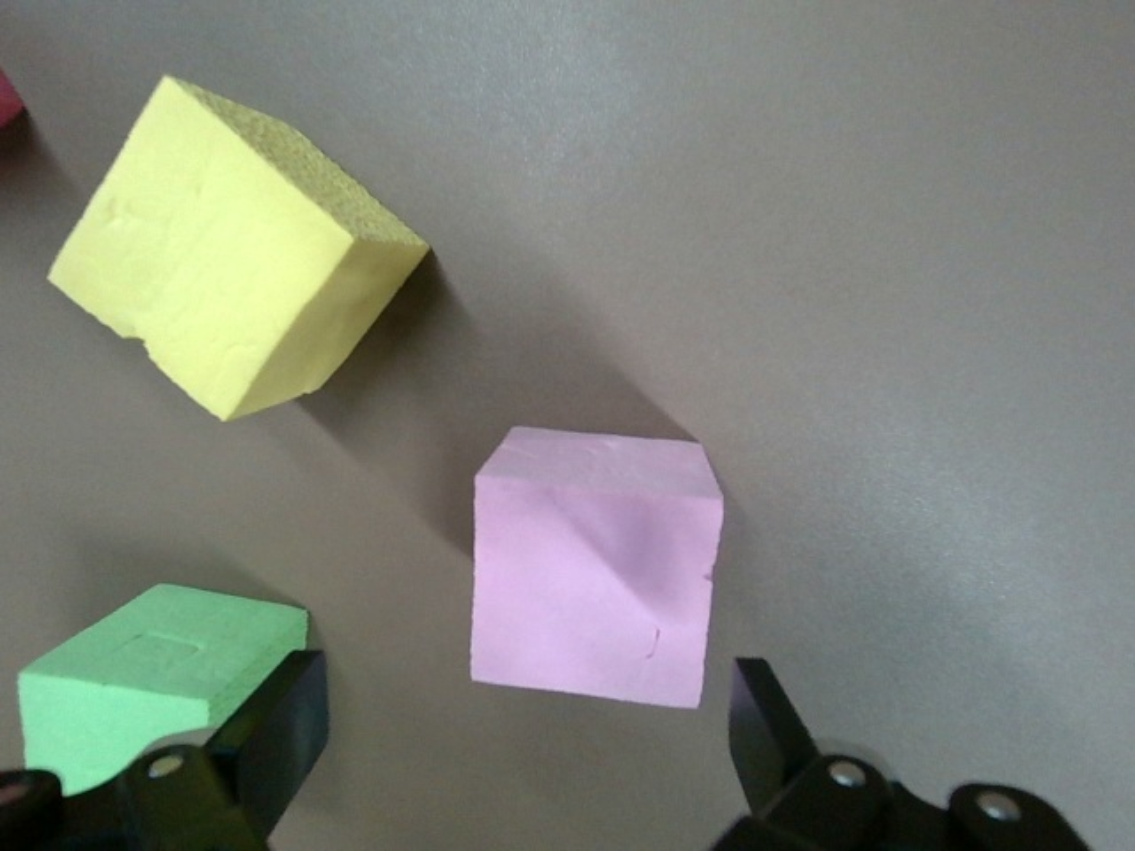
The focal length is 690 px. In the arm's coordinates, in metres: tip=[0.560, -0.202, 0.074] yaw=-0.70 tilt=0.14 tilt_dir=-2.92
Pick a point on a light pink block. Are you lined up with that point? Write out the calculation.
Light pink block: at (594, 569)
Where the gripper would land: (541, 648)
Error right in the image ≈ 0.015 m
Error up in the image ≈ 0.024 m
Image right, in the arm's axes = (cos(yaw), sin(yaw)) = (cos(-0.70), sin(-0.70)) = (0.765, -0.644)
Image up, in the arm's axes = (-sin(yaw), cos(yaw)) = (0.644, 0.765)
Move = error right · image right + error up · image up = 0.015 · (0.765, -0.644) + 0.024 · (0.644, 0.765) = (0.027, 0.009) m
Goal = tip + move = (0.560, -0.202) + (0.027, 0.009) = (0.587, -0.193) m
Distance to move = √(0.027² + 0.009²) = 0.028 m
Lined up (within 0.02 m)? 0.028 ≥ 0.02, so no
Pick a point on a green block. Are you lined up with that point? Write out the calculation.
Green block: at (151, 683)
Where the gripper would land: (541, 648)
Error right in the image ≈ -0.120 m
Error up in the image ≈ -0.019 m
Image right, in the arm's axes = (cos(yaw), sin(yaw)) = (cos(-0.70), sin(-0.70)) = (0.765, -0.644)
Image up, in the arm's axes = (-sin(yaw), cos(yaw)) = (0.644, 0.765)
Move = error right · image right + error up · image up = -0.120 · (0.765, -0.644) + (-0.019) · (0.644, 0.765) = (-0.104, 0.063) m
Goal = tip + move = (0.560, -0.202) + (-0.104, 0.063) = (0.456, -0.139) m
Distance to move = √((-0.104)² + 0.063²) = 0.122 m
Lined up (within 0.02 m)? 0.122 ≥ 0.02, so no
